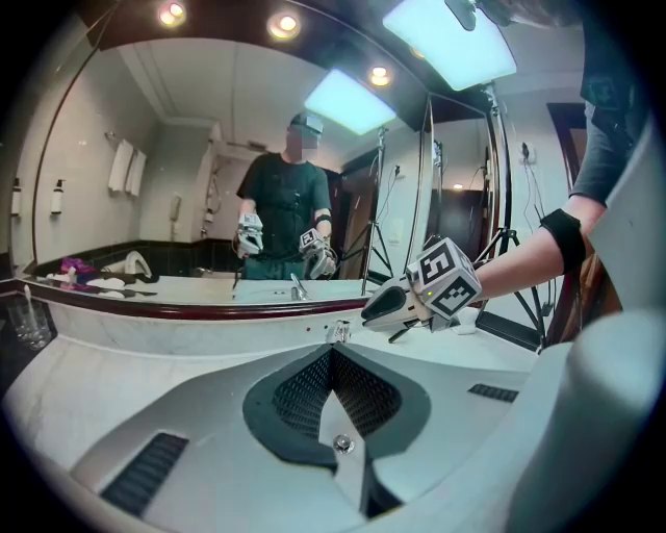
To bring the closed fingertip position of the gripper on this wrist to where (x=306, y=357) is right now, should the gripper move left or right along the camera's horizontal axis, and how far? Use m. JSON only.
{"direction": "left", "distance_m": 0.023}

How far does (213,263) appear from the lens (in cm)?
186.3

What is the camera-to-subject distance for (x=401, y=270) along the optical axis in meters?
0.998

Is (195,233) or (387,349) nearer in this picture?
(387,349)

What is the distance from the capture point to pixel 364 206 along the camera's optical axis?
1751 mm

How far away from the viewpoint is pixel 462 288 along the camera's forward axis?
0.164 m

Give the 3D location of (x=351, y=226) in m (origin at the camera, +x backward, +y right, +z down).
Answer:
(-1.906, 0.254, -0.468)

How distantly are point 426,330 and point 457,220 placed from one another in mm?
653

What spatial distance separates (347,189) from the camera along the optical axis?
1847mm

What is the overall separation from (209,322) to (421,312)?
39.2 cm

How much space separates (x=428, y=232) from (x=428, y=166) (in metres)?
0.456

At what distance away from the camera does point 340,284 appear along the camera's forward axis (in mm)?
1054

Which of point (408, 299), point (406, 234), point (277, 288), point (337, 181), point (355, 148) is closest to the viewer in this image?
point (408, 299)

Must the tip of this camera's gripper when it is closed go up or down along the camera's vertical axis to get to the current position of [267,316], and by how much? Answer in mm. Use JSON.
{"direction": "down", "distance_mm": 65}

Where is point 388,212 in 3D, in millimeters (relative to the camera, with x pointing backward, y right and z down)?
(-1062, 416, -369)

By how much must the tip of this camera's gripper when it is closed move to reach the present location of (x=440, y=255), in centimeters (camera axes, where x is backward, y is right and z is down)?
(-8.2, 14.4, -6.5)

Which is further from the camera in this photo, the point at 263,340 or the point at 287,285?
the point at 287,285

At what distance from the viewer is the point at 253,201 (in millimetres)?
771

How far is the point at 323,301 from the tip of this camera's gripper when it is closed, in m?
0.307

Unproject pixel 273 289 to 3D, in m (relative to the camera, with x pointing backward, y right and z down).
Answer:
(-0.776, -0.296, 0.133)

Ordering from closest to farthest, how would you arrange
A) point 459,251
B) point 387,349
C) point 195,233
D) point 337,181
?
point 459,251, point 387,349, point 195,233, point 337,181

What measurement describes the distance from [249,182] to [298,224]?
363mm

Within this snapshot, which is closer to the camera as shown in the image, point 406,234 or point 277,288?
point 277,288

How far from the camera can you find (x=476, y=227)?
2.226 feet

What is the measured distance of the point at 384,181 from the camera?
1086mm

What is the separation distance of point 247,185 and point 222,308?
734 millimetres

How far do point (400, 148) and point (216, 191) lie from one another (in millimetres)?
2078
